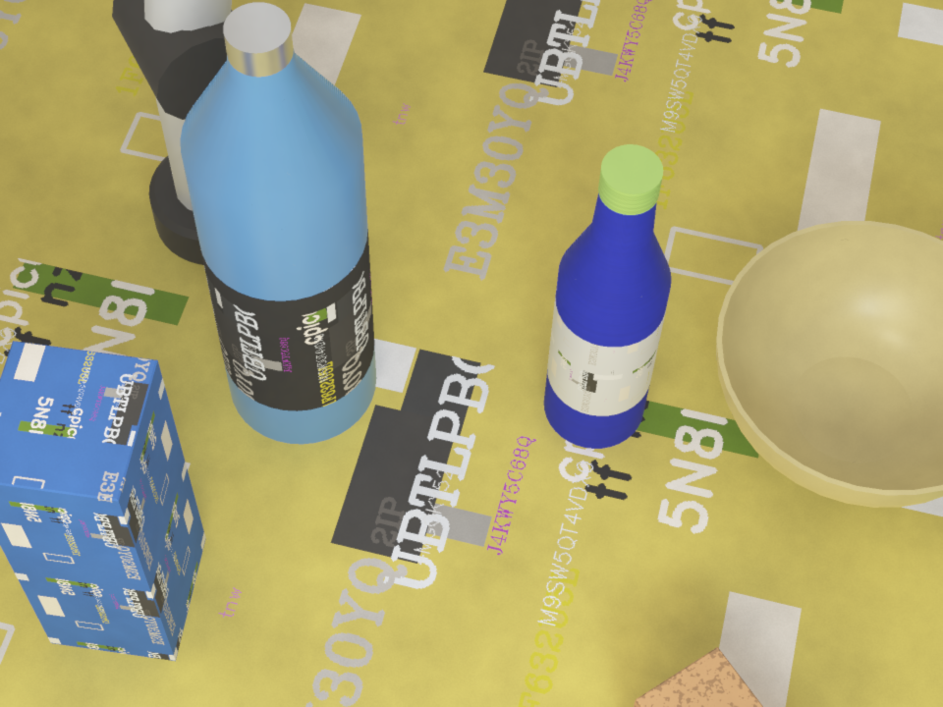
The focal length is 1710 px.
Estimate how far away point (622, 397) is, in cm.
95.5
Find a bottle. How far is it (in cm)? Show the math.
Position in the image: (283, 233)
Edges: (198, 239), (366, 206)
Apparent size = √((366 - 198)² + (239 - 206)²) = 171 px
True size ≈ 8.6 cm
Depth = focal length × true size / apparent size = 1710 × 8.6 / 171 = 86.0 cm
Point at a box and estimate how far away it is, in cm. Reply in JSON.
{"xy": [96, 500], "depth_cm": 76.5}
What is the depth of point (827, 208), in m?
1.098
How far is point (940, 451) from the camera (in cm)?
99.4
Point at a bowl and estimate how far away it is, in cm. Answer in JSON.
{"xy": [841, 360], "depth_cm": 103.4}
